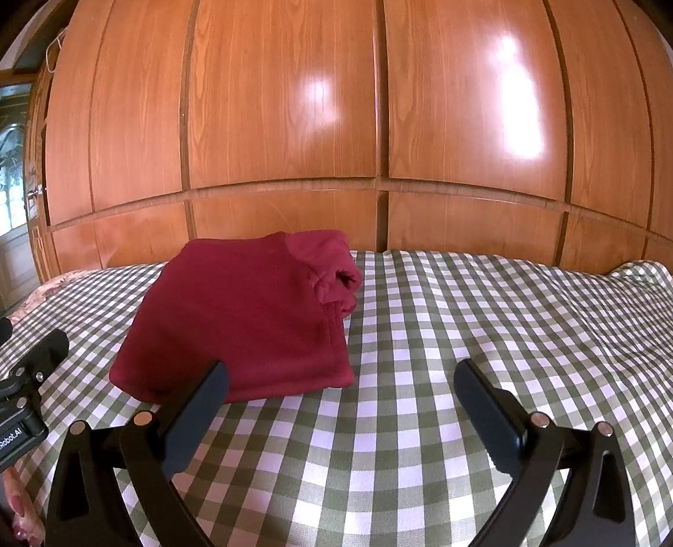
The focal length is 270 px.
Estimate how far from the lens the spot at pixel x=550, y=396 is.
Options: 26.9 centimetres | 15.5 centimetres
15.5 centimetres

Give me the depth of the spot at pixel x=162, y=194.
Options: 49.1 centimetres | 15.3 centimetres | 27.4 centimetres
49.1 centimetres

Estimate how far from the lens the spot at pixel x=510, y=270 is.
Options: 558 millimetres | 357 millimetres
357 millimetres

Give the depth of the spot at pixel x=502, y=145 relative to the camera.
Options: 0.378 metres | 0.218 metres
0.378 metres

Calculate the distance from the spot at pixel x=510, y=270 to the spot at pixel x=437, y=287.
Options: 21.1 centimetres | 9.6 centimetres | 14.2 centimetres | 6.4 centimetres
14.2 centimetres

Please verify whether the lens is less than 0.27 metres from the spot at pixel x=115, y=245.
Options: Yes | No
No

